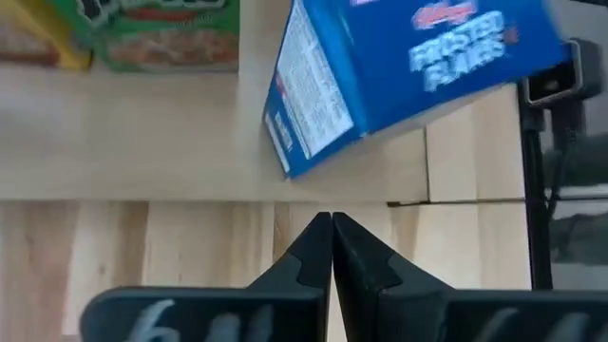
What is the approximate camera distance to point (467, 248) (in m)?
0.259

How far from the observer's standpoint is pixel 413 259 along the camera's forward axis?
24.8cm

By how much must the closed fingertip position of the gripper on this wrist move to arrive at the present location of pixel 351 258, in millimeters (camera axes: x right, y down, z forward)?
(1, 2, -34)

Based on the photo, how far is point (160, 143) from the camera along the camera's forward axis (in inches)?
6.98

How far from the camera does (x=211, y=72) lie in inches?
7.46

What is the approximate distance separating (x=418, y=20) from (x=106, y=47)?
0.150 m

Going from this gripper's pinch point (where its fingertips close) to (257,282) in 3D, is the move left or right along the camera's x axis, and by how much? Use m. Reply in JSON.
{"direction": "left", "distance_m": 0.020}

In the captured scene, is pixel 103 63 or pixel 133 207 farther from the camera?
pixel 133 207

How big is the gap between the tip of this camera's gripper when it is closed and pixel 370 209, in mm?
143

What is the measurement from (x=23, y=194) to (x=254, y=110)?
13.0 cm

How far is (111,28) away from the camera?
13.9cm

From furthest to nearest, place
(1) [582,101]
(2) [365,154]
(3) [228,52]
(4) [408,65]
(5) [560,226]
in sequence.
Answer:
(5) [560,226], (1) [582,101], (2) [365,154], (3) [228,52], (4) [408,65]

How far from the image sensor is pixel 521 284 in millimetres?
265

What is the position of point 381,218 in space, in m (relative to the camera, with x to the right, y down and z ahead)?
(0.061, 0.036, 0.247)

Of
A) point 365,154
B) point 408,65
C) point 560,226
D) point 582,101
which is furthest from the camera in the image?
point 560,226

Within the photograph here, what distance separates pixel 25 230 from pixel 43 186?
0.200 ft

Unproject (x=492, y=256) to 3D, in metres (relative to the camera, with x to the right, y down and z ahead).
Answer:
(0.161, 0.072, 0.263)

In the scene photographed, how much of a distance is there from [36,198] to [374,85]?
0.183 metres

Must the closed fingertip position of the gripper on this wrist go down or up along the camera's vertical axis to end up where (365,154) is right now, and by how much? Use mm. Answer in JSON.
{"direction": "up", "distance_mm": 32}

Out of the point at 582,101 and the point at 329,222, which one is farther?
the point at 582,101

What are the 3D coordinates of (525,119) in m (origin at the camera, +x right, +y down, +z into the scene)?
(0.204, -0.051, 0.283)

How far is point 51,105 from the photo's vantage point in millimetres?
167

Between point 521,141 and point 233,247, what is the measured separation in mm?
274

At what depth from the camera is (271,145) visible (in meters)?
0.192

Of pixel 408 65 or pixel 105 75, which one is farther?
pixel 105 75

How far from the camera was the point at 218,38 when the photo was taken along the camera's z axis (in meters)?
0.154

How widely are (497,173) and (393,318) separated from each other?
27.4cm
